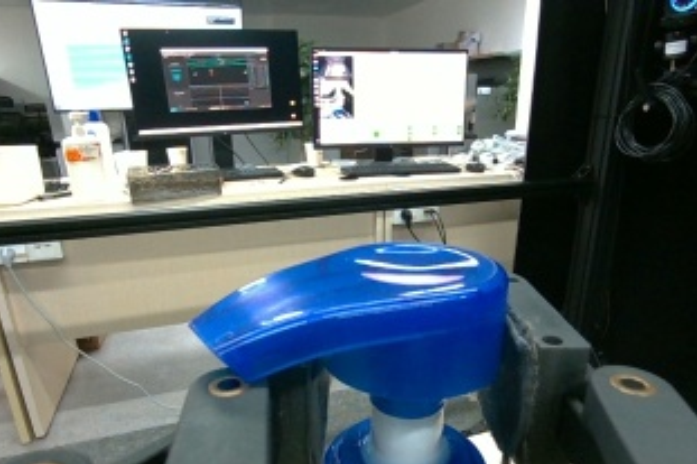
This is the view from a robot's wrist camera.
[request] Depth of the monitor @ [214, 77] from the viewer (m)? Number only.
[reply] 1.73
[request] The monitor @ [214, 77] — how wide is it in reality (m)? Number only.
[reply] 0.35
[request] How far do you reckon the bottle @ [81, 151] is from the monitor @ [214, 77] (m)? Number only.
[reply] 0.59
